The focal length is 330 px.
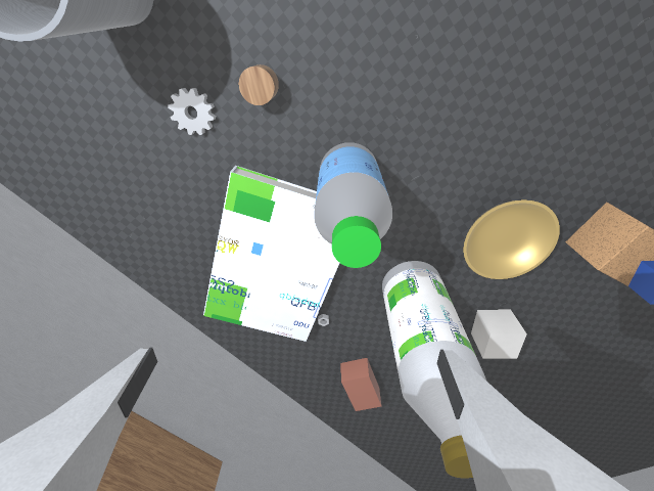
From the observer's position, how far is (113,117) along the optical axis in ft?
0.99

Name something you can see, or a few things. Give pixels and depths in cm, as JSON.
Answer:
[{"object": "gear", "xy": [197, 104], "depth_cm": 28.7}, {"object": "cylinder", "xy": [259, 84], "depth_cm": 26.3}, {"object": "book", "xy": [269, 257], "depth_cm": 35.2}, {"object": "bottle", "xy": [352, 205], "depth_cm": 21.4}, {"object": "bowl", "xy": [511, 239], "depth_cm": 35.2}, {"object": "nut", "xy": [323, 321], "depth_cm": 42.1}]

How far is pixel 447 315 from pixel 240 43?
289mm

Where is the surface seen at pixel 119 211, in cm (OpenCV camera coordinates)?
(-21.8, -3.6, 34.9)

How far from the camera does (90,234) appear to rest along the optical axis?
0.36 meters

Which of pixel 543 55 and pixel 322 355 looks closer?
pixel 543 55

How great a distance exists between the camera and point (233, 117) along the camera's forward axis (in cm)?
29.8

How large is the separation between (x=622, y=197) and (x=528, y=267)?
10.9 cm

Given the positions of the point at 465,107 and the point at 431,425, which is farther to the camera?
the point at 465,107

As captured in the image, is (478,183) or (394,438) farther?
(394,438)

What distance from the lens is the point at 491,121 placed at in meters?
0.29

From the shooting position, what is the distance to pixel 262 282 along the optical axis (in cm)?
37.0

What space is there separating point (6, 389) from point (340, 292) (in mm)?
2080

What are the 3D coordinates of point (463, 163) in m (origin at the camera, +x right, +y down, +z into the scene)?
(0.129, -0.078, 0.315)

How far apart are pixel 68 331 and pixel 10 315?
0.22m

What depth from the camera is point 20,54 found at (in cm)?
27.6

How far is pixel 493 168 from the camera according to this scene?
1.040ft

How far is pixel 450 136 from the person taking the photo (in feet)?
0.99
